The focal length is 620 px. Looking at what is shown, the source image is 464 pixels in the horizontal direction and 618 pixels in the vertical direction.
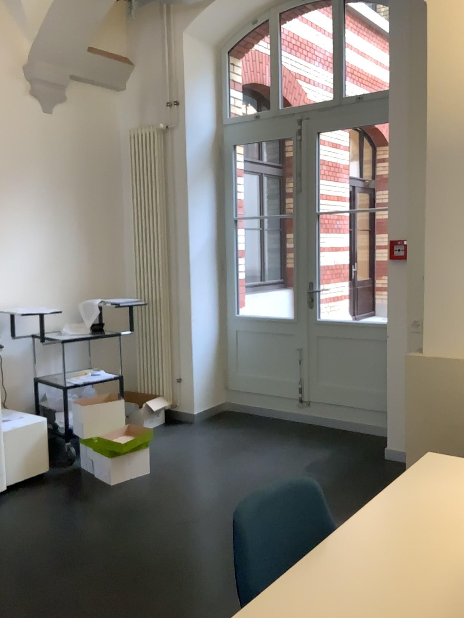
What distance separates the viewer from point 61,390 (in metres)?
4.68

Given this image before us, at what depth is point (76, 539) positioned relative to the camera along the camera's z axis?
3.29m

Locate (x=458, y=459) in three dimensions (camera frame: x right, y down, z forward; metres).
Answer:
(0.85, 0.57, 2.32)

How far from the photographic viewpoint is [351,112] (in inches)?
178

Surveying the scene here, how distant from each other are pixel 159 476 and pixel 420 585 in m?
2.94

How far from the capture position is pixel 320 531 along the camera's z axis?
6.01 feet

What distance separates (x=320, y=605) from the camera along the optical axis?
139 centimetres

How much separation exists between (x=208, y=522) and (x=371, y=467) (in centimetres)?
134

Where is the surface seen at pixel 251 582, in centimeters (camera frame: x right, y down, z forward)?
(5, 70, 158)

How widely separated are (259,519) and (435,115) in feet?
7.60

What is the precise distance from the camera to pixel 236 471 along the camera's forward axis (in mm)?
4288

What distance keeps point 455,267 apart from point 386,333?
5.31ft

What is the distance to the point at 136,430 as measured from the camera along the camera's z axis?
4362mm

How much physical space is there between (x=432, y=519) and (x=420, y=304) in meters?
1.58

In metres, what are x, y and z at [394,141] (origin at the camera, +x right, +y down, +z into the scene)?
(0.97, -1.00, 3.64)

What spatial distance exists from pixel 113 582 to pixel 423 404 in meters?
1.76

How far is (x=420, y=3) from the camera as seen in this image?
10.1 ft

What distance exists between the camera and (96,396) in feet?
14.8
